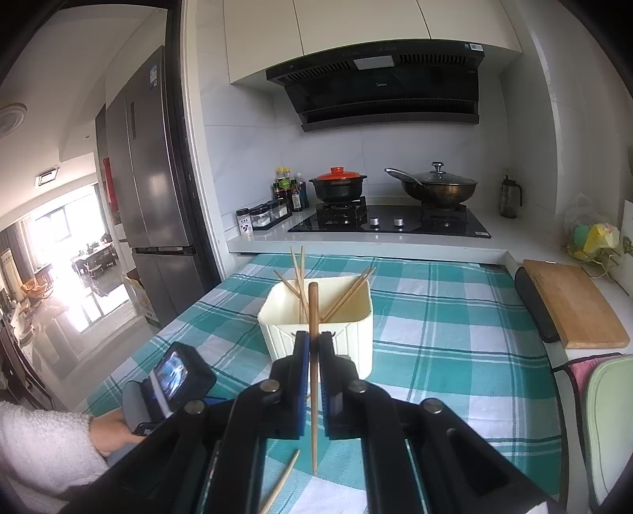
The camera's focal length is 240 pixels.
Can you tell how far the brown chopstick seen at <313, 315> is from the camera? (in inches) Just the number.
5.4

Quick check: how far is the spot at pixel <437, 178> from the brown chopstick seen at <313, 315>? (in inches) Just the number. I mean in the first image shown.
33.6

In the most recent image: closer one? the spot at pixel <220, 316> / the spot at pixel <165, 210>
spot at pixel <220, 316>

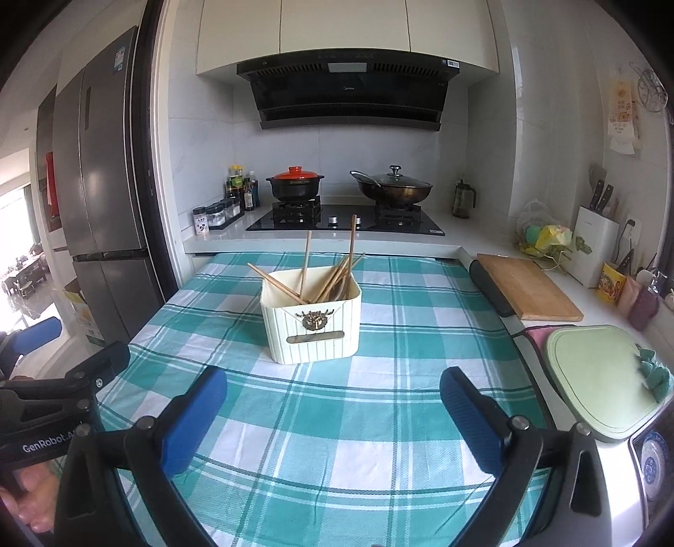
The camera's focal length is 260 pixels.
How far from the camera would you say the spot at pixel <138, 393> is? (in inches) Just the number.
14.0

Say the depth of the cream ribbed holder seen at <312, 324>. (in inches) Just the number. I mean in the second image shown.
16.1

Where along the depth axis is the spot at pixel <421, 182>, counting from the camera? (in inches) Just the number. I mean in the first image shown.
29.1

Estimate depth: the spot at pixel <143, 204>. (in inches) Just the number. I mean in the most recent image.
29.5

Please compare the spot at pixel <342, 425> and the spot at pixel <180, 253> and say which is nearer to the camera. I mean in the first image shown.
spot at pixel <342, 425>

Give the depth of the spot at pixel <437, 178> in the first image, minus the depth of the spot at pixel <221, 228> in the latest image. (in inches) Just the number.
-9.8

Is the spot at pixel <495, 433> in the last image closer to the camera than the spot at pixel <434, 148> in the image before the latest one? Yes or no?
Yes

